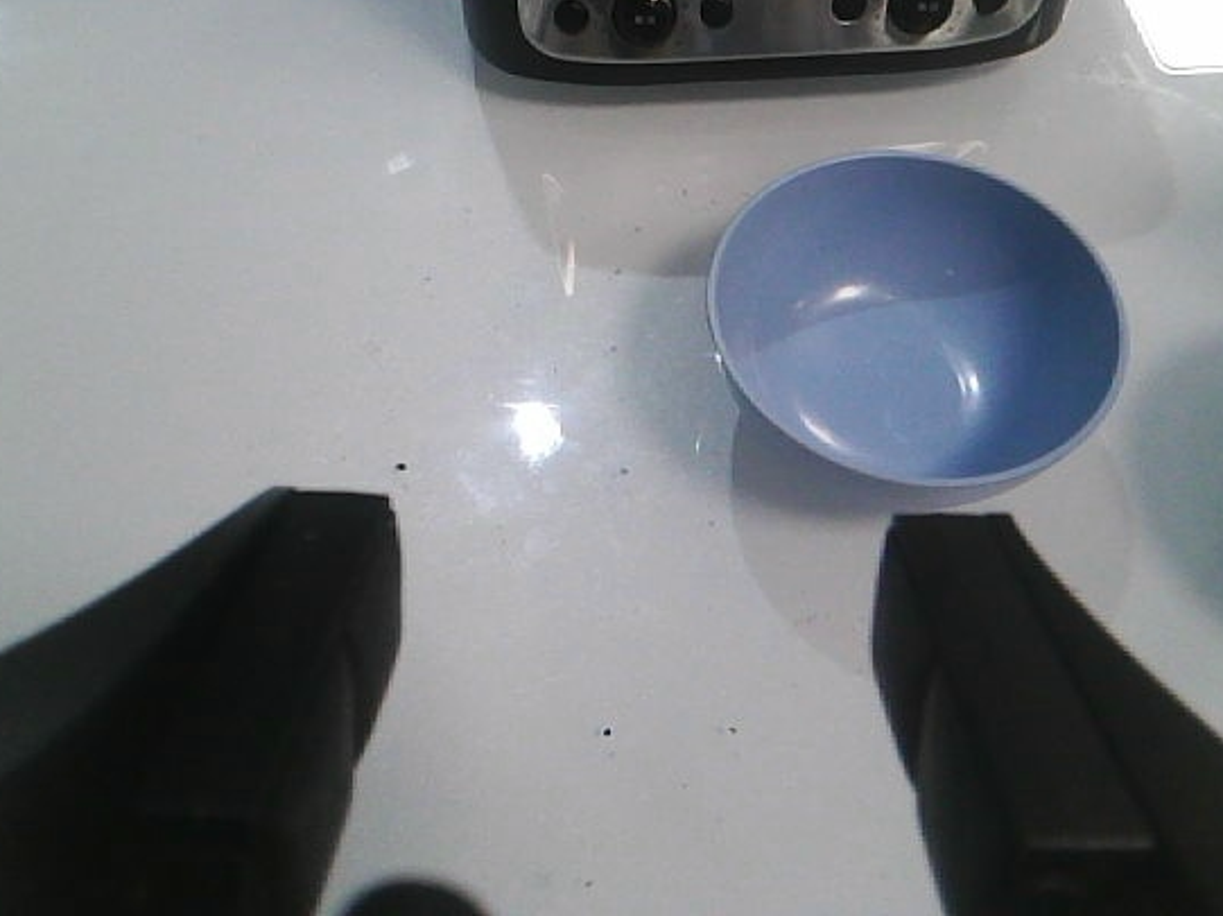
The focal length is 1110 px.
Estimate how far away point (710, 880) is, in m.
0.314
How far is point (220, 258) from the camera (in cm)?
44.4
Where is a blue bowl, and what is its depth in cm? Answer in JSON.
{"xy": [921, 315], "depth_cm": 41.8}
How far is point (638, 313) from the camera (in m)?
0.429
